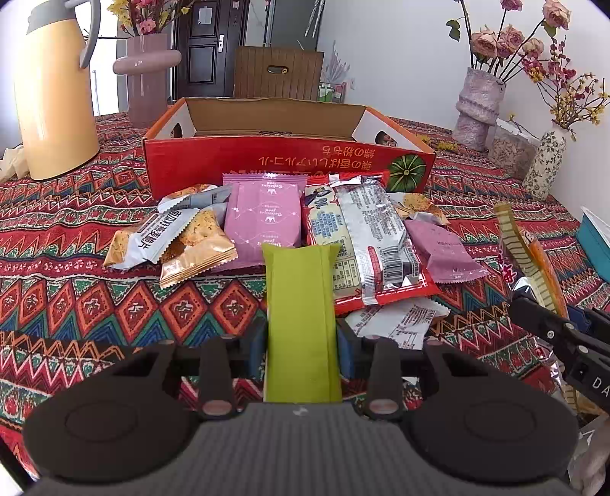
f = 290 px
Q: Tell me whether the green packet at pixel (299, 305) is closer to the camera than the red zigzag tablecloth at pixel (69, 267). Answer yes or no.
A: yes
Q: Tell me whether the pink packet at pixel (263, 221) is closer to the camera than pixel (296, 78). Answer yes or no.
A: yes
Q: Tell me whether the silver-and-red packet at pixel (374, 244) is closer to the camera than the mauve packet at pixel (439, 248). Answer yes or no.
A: yes
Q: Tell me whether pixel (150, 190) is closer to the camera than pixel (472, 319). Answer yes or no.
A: no
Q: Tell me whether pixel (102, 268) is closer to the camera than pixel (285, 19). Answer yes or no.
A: yes
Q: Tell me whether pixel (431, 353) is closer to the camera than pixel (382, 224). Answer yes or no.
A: yes
